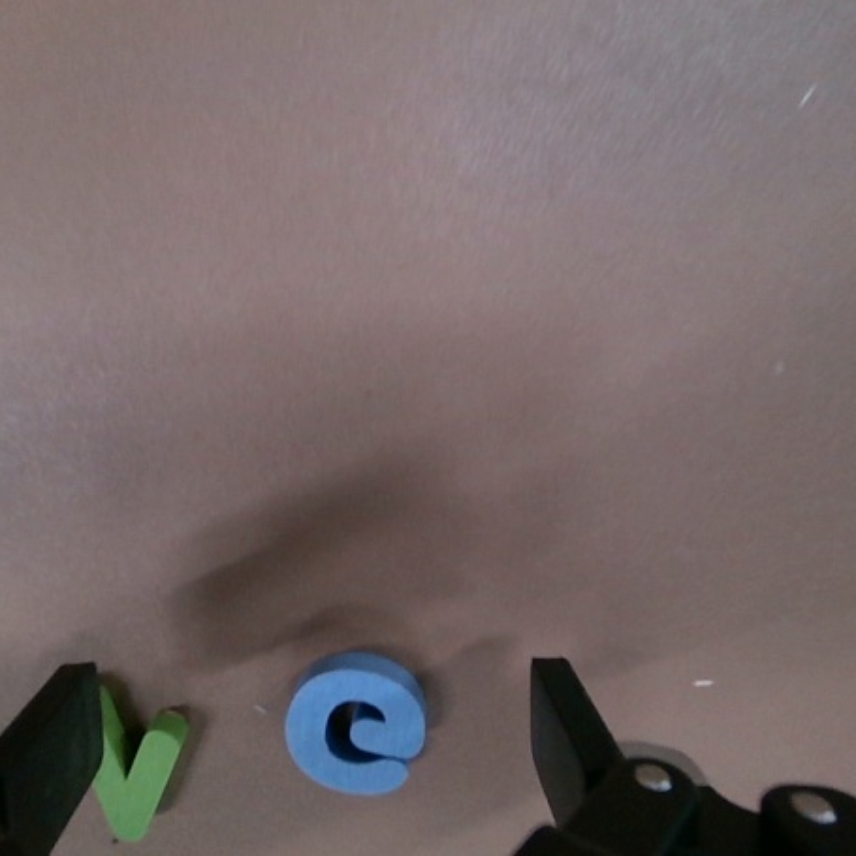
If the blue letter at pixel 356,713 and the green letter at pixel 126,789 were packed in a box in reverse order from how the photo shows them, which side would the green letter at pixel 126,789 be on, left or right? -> Right.
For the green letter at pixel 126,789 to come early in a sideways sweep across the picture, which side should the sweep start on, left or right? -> Left.
